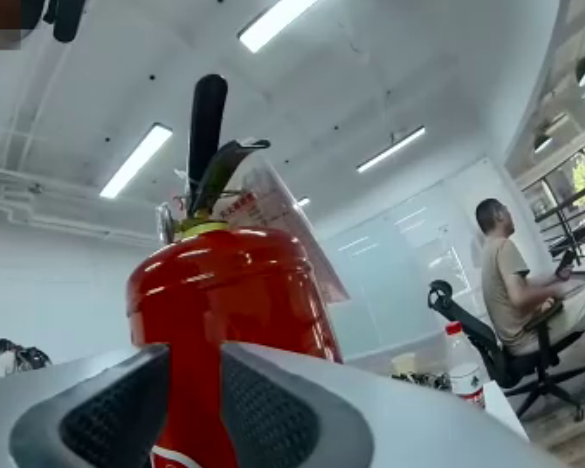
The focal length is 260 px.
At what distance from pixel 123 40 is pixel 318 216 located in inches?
198.68

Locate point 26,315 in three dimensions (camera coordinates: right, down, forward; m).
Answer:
(-3.068, 1.101, 1.998)

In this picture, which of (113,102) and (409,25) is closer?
(113,102)

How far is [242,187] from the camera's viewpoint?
0.199m

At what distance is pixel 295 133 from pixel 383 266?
288.6 cm

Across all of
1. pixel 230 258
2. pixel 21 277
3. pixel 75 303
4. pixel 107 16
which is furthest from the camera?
pixel 75 303

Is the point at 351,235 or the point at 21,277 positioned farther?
the point at 351,235

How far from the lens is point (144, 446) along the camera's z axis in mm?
76

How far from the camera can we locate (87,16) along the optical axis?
4.294ft

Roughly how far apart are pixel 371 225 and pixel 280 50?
144.97 inches

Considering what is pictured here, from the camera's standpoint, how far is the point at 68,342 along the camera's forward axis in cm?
236.9

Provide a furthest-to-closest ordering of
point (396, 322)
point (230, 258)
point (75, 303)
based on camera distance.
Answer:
point (396, 322), point (75, 303), point (230, 258)

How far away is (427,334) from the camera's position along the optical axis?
446.5 centimetres

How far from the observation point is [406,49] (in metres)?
3.346

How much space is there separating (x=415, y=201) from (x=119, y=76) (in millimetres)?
5164

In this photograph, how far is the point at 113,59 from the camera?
1.824 metres

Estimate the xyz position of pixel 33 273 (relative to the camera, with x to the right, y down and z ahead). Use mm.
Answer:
(-3194, 595, 2217)

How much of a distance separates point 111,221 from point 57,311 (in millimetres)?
1527

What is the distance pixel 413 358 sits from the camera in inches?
114.11

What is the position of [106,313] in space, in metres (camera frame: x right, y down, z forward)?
(-2.555, 1.217, 2.998)

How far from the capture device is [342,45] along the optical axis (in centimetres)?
297.9

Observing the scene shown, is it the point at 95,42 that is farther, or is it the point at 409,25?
the point at 409,25

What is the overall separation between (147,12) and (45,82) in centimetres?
118.1
